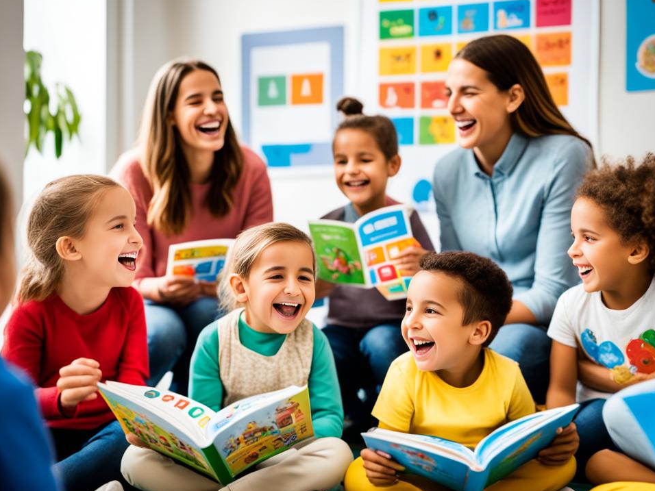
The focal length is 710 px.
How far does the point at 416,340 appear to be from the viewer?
1.43 meters

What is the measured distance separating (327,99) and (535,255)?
1370 millimetres

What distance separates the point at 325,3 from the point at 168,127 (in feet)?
3.87

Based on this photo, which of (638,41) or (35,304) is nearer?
(35,304)

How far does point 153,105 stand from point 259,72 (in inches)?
40.6

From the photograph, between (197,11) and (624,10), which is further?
(197,11)

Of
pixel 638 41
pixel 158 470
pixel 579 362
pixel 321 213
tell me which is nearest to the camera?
pixel 158 470

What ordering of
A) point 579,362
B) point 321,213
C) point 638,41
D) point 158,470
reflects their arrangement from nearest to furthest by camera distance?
1. point 158,470
2. point 579,362
3. point 638,41
4. point 321,213

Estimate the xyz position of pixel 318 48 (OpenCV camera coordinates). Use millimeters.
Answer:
(-39, -838, 3006)

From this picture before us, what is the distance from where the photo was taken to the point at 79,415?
150 cm

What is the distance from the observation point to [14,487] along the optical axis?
0.76m

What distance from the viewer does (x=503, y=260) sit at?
1995mm

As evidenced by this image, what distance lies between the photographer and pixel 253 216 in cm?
221

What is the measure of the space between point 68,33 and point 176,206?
1243 millimetres

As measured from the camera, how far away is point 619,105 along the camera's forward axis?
2.63 m

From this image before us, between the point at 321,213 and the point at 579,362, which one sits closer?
the point at 579,362

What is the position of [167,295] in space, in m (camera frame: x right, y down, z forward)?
(-0.44, 0.14, 1.93)

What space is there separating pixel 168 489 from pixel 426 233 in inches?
45.1

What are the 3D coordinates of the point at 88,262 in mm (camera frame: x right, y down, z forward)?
(-513, 37, 1510)

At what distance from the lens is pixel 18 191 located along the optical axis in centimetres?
186

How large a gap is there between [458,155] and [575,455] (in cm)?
92

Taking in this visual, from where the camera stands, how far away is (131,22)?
9.60 ft

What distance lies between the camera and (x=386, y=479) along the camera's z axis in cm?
127
